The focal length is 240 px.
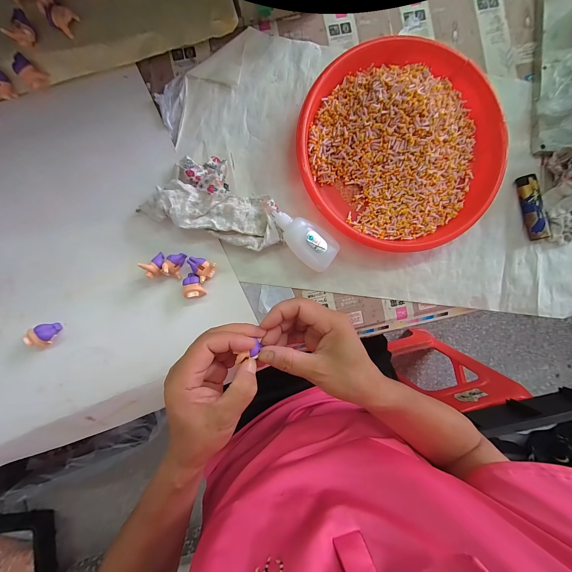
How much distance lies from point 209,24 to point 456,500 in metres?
0.541

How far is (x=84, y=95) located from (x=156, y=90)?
3.22 inches

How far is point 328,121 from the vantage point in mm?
284

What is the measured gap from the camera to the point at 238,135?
0.294m

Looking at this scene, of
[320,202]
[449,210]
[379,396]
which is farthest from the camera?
[449,210]

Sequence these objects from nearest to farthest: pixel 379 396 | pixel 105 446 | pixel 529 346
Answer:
pixel 379 396 < pixel 105 446 < pixel 529 346

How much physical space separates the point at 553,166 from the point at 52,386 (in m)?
0.649

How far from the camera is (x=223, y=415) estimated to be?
0.668ft

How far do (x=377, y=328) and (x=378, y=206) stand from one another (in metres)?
0.152

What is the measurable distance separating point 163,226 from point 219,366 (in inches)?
6.86

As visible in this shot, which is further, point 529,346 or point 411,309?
point 529,346

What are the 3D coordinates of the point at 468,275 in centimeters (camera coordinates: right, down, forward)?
(23.1, -1.3, 30.8)

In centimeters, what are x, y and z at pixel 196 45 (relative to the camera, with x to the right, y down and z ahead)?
(-10.7, -28.6, 28.9)

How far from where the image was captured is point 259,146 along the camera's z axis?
0.297m

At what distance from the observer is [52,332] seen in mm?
275

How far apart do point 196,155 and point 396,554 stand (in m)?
0.408

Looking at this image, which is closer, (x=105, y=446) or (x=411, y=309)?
(x=411, y=309)

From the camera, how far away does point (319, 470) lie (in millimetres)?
242

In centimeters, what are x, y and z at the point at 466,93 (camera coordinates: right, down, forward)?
(21.6, -23.1, 29.1)

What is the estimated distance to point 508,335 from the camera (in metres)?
1.025

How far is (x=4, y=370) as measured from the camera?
0.902ft

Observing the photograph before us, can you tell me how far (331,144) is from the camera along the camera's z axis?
0.281 metres

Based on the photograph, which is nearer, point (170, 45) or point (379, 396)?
point (379, 396)
